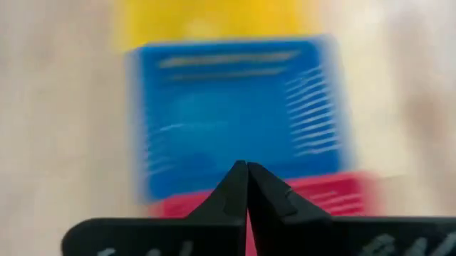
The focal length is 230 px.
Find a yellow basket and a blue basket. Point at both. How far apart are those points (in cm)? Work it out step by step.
Yellow basket: at (154, 20), depth: about 23.1 cm
Blue basket: at (236, 100), depth: about 22.6 cm
Offset across the image: about 11.6 cm
Depth offset = 23.1 - 22.6 = 0.5 cm
Straight-line distance = sqrt(offset across the image^2 + depth offset^2) = sqrt(11.6^2 + 0.5^2) = 11.6 cm
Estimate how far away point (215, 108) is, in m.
0.222
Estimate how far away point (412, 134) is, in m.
0.253
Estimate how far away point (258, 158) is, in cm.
21.9
